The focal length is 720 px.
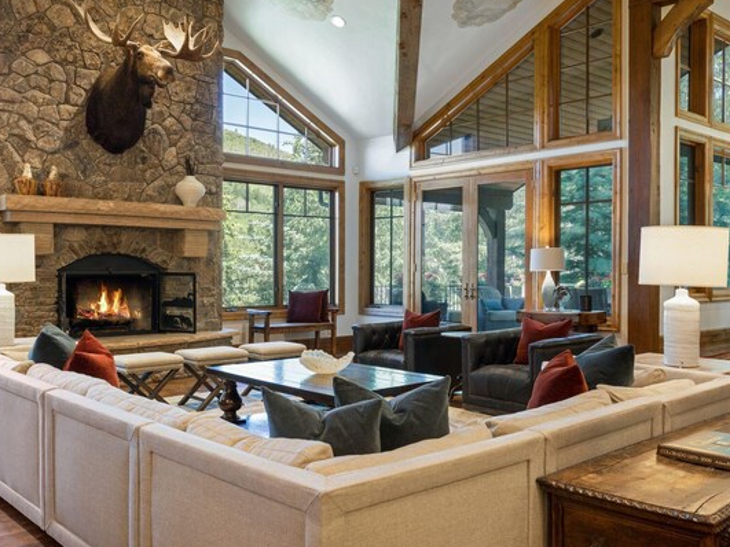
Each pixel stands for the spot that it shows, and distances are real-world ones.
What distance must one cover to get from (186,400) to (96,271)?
6.44ft

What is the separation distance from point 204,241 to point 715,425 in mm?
5676

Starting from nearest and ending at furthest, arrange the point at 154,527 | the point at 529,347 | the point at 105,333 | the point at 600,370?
the point at 154,527 < the point at 600,370 < the point at 529,347 < the point at 105,333

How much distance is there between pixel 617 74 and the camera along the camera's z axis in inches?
280

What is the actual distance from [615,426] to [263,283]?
6802 millimetres

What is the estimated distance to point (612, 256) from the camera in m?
7.13

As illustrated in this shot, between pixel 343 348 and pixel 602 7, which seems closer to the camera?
pixel 602 7

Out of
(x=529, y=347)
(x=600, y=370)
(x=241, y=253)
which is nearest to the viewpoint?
(x=600, y=370)

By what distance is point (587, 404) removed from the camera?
264 centimetres

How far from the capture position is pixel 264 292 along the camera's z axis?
8980mm

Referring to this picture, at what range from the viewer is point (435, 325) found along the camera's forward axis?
21.1ft

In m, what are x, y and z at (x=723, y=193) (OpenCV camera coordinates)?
(3.93, -0.88, 8.01)

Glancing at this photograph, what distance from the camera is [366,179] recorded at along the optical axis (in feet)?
32.2

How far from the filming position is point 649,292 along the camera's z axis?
652 cm

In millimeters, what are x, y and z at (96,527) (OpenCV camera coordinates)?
(-981, 928, 2580)

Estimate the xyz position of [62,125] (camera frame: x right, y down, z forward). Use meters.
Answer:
(-2.85, -1.39, 6.65)

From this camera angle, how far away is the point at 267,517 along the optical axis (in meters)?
1.79

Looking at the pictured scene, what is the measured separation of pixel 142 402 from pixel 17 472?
1.06 metres

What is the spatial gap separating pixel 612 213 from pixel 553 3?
7.76ft

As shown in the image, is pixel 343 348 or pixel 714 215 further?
pixel 343 348

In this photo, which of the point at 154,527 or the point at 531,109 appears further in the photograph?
the point at 531,109

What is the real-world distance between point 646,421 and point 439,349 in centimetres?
351

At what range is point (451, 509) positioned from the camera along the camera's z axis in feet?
6.36
